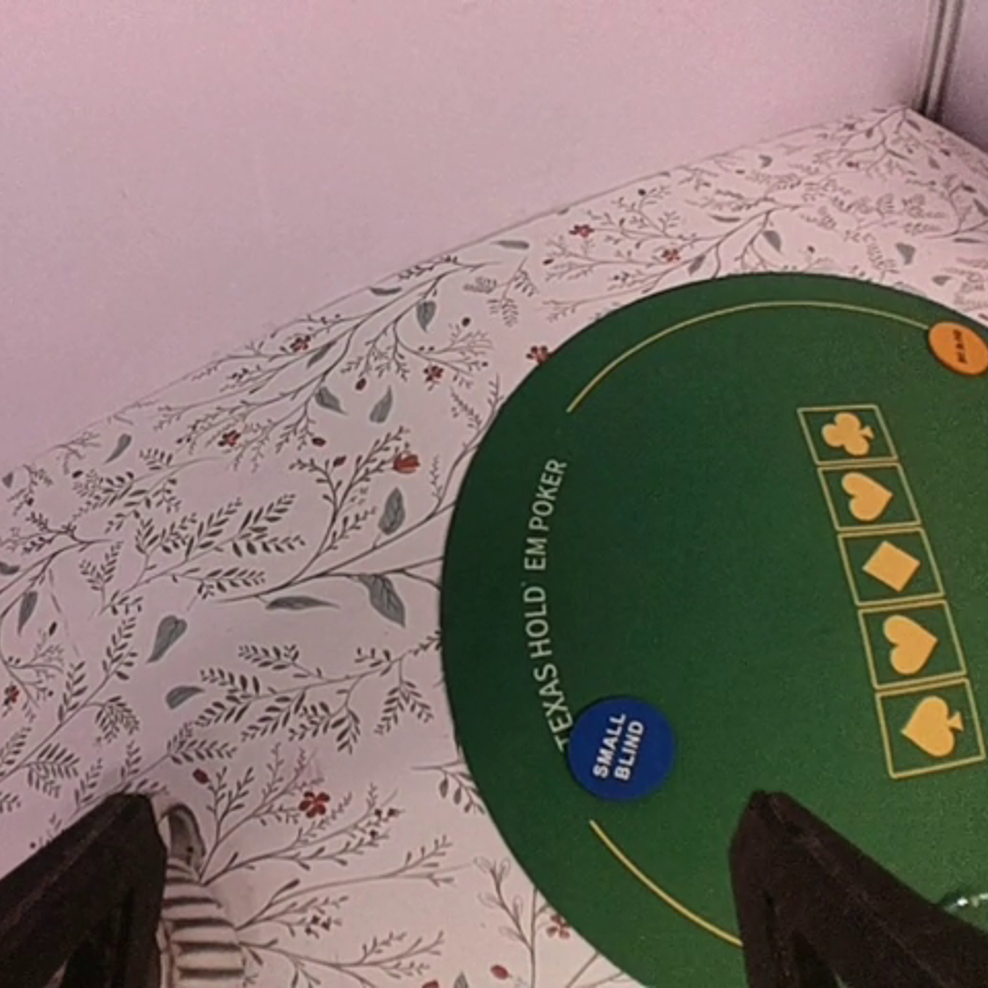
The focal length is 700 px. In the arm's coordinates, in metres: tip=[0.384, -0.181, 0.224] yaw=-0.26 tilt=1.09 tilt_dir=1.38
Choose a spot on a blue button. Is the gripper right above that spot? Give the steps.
Blue button: at (622, 739)
Going straight down, the gripper lands at: (518, 901)
Gap right in the image ~ 0.051 m
Gap up in the image ~ 0.070 m
Image right, in the arm's axes = (cos(yaw), sin(yaw)) = (cos(-0.26), sin(-0.26)) = (0.966, -0.257)
Image up, in the arm's axes = (-sin(yaw), cos(yaw)) = (0.257, 0.966)
Move = gap right * image right + gap up * image up = 0.051 * (0.966, -0.257) + 0.070 * (0.257, 0.966) = (0.067, 0.055) m
New position = tip + move = (0.384, -0.181) + (0.067, 0.055) = (0.451, -0.126) m
Length of the move = sqrt(0.067**2 + 0.055**2) = 0.087 m
Lined up (within 0.02 m)? 0.087 >= 0.02, so no
